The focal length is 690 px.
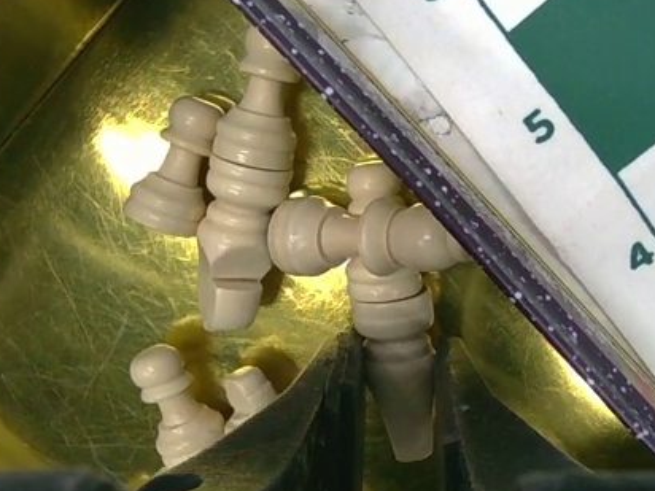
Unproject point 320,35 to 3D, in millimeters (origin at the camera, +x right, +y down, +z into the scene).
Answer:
(-1, -36, 120)

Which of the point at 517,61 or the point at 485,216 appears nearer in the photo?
the point at 485,216

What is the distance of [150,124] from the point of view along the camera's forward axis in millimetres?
157

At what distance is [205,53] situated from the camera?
152 millimetres

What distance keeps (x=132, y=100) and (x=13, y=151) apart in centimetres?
3.1

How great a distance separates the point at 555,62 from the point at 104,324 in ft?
0.390

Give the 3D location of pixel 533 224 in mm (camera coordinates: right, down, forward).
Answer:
(45, -5, 146)

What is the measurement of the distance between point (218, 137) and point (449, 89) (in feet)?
0.159

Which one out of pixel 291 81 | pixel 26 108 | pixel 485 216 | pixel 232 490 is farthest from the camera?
pixel 26 108

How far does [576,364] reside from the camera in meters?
0.100

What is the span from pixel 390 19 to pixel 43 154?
83mm

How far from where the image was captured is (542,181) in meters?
0.144

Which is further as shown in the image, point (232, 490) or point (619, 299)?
point (619, 299)

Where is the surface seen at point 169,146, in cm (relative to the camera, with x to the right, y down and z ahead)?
(-3.2, -2.0, 15.0)

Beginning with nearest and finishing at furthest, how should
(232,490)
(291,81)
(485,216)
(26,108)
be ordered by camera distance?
(232,490), (485,216), (291,81), (26,108)

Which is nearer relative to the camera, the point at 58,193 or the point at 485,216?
the point at 485,216

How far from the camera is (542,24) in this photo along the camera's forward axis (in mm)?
138

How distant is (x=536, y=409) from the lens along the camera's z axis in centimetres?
15.5

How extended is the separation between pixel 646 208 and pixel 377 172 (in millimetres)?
59

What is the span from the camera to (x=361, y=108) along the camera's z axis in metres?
0.099

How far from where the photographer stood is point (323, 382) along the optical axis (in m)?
0.112

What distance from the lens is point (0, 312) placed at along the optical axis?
17.6 centimetres

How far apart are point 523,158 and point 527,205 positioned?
10mm
